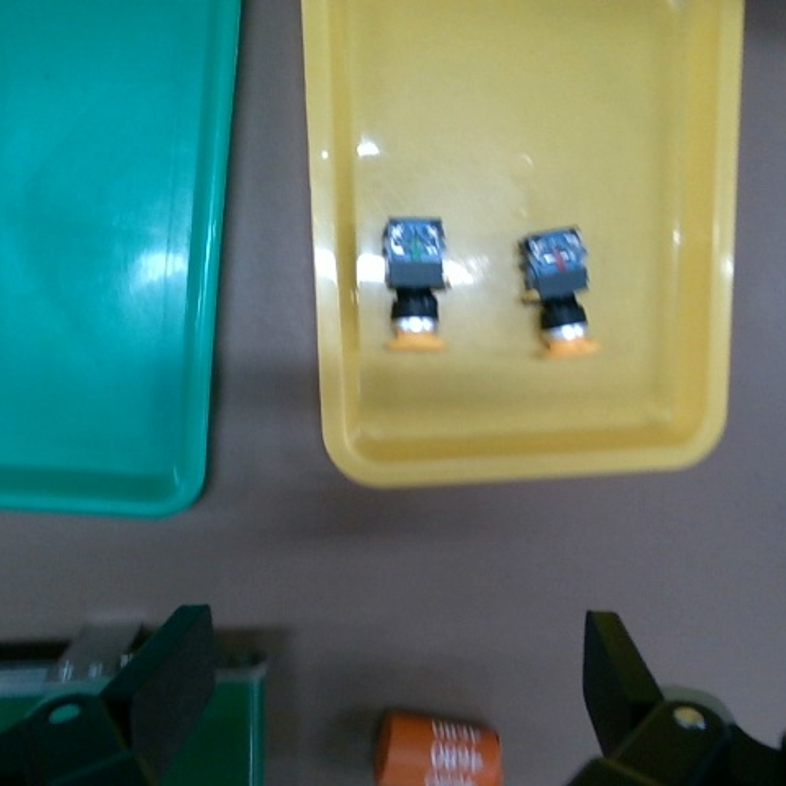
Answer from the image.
How much do the fingers need to go left or right to get in line with the yellow tray @ [510, 118]? -> Estimate: 5.4 centimetres to the right.
In the image seen by the wrist camera, must the arm shift upward or downward to aim at the yellow tray @ [510, 118]? -> Go up.
To center the gripper on the green tray @ [76, 115], go left or right? -> Left, that's it.
What's the camera depth reading for the yellow tray @ [510, 118]? -> Depth: 40.2 centimetres.
